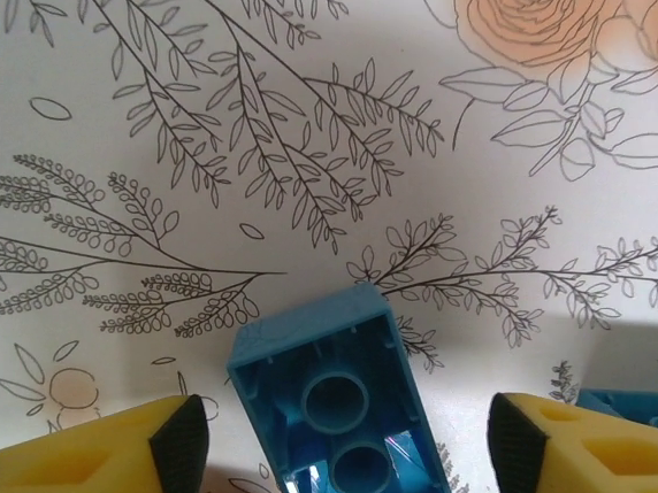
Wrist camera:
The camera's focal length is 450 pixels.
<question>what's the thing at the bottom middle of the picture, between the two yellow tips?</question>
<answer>a blue toy building brick</answer>
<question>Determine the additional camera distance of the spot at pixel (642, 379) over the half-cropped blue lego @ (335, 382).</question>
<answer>approx. 2.4 cm</answer>
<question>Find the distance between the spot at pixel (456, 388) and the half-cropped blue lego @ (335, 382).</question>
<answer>approx. 3.7 cm</answer>
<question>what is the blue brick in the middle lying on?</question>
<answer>it's lying on a white surface printed with leaves and flowers.</answer>
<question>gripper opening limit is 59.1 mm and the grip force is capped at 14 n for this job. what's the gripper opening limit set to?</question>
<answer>59.1 mm</answer>
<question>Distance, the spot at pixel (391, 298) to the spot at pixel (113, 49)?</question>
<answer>approx. 8.0 cm</answer>
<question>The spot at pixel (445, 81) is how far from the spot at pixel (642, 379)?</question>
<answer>approx. 9.4 cm</answer>
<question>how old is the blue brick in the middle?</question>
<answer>can't tell its age from a photo.</answer>
